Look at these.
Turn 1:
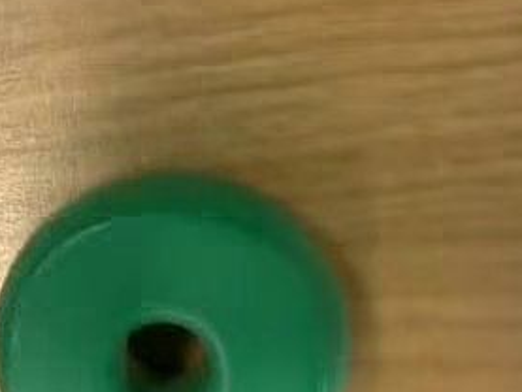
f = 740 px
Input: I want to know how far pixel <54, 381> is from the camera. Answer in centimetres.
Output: 11.2 centimeters
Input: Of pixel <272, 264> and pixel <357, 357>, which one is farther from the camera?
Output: pixel <357, 357>
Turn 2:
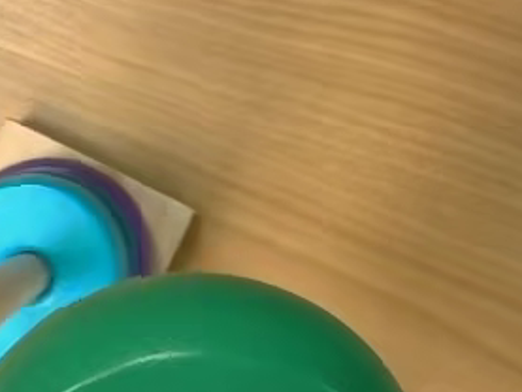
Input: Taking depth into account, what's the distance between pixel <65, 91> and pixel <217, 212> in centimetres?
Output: 8.2 centimeters
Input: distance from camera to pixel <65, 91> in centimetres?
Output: 30.2 centimeters
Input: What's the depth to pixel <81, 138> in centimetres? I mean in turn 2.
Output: 30.3 centimeters
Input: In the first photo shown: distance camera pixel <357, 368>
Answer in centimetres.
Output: 13.4 centimeters
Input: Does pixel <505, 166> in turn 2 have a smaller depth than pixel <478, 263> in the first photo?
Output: no
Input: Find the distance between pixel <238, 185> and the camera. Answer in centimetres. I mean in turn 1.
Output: 12.4 centimeters
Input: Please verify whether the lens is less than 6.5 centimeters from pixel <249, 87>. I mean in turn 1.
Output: no
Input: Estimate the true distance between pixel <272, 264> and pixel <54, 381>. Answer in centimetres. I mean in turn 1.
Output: 3.9 centimeters
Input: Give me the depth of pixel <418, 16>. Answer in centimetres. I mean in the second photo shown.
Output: 31.9 centimeters
